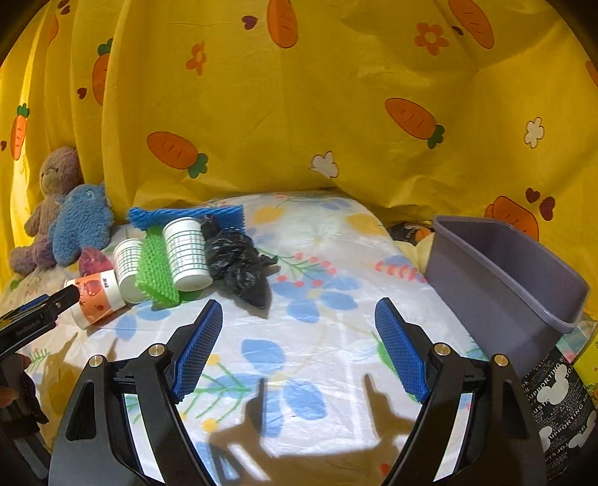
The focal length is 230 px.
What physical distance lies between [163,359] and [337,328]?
18.6 cm

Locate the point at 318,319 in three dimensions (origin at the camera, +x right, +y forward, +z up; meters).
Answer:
(0.023, 0.235, -0.078)

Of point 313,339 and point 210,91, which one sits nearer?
point 313,339

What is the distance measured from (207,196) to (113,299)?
0.354 metres

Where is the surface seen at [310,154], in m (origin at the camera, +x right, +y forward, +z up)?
(0.024, 0.408, 0.168)

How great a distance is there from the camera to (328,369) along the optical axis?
0.599ft

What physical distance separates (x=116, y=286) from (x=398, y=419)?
0.335 m

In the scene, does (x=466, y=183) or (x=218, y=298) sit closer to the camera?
(x=218, y=298)

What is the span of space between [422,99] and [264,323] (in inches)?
21.47

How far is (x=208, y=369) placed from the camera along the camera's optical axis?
0.182 metres

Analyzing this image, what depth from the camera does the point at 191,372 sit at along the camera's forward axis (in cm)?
7.3

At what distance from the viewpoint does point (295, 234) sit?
0.369m

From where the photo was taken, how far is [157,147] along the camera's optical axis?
0.429 metres

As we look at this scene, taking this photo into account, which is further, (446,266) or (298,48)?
(298,48)

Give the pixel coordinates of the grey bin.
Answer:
(505, 269)

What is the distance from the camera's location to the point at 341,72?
385mm

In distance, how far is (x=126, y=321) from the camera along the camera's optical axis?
22.5 cm

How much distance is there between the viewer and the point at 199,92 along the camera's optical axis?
38.2 centimetres
